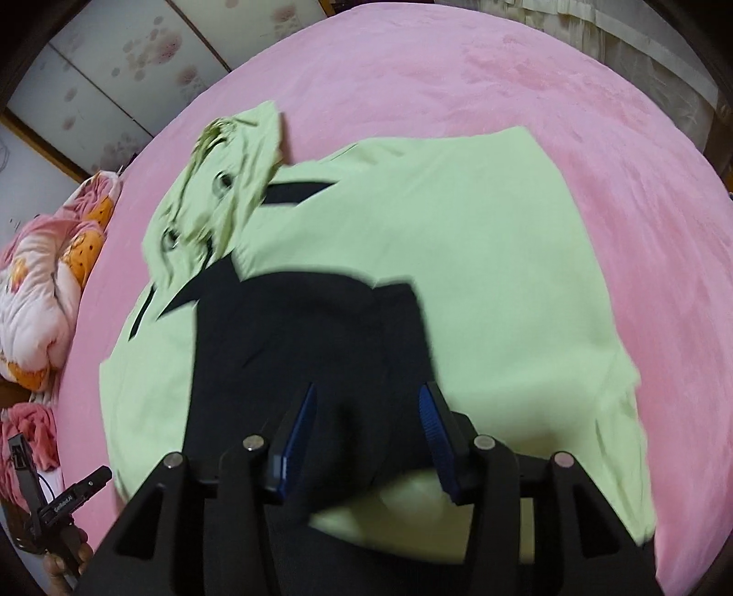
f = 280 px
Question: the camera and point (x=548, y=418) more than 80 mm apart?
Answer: Yes

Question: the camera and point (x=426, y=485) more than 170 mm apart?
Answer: No

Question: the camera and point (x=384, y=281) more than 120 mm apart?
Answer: Yes

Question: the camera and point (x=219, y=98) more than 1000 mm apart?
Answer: No

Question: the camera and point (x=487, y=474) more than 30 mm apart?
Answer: Yes

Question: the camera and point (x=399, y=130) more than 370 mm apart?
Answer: No

